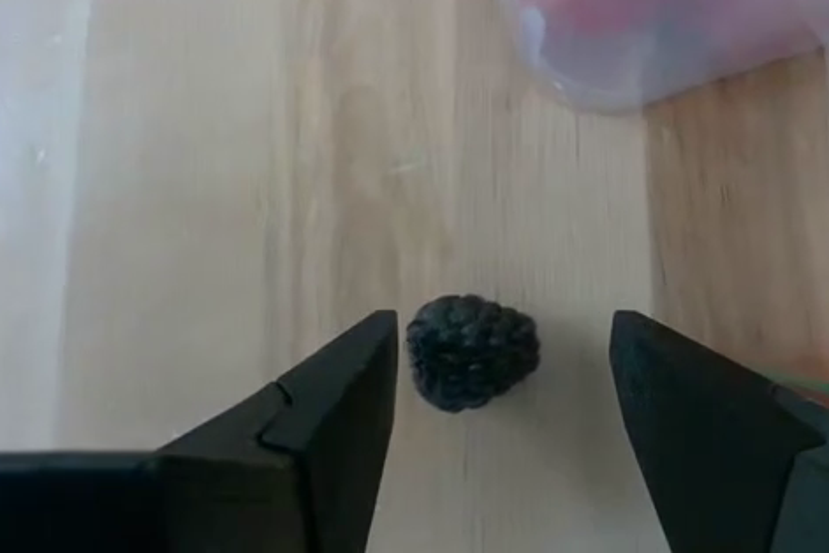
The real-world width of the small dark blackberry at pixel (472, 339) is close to 2.6cm.
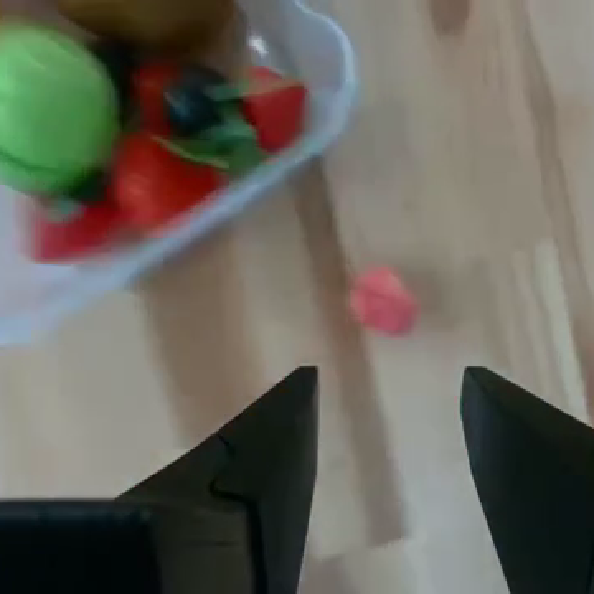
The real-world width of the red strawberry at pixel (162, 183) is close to 3.0cm.
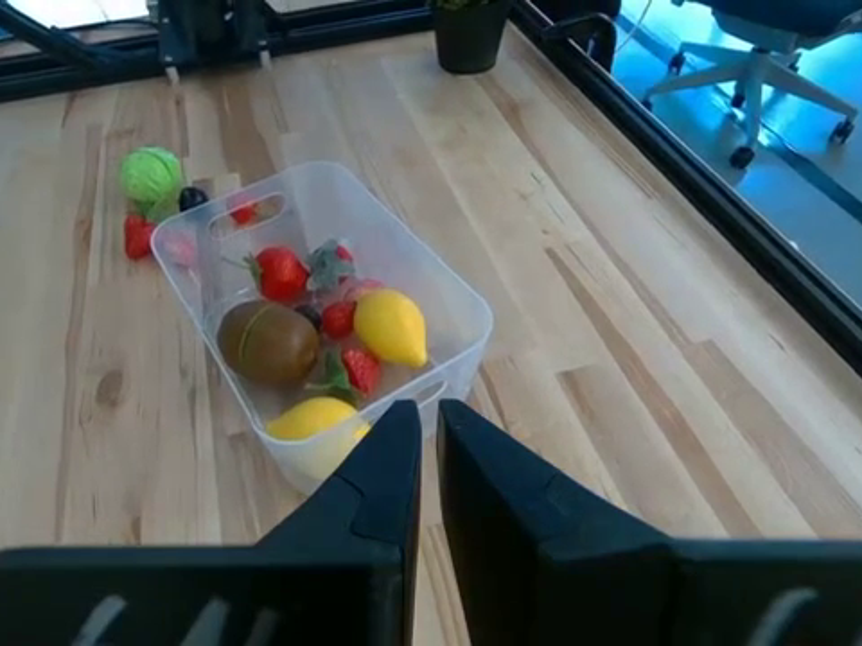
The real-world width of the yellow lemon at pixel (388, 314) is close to 4.1cm.
